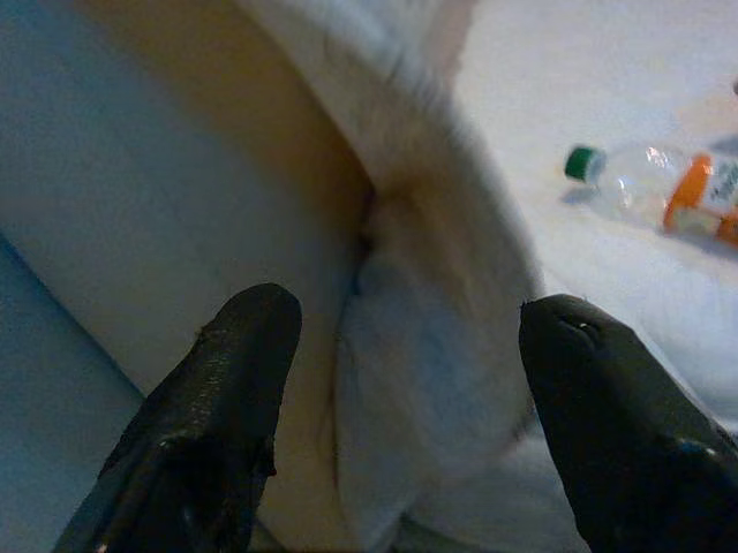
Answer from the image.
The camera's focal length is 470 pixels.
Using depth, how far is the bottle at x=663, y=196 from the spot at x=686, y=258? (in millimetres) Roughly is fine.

~53 millimetres.

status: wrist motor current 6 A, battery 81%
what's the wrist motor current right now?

the wrist motor current is 6 A.

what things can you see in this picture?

there's a clear plastic bottle lying on its side, some pale rumpled fabric and two black gripper fingers.

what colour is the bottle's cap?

dark green

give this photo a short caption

gripper over pale fabric near a bottle

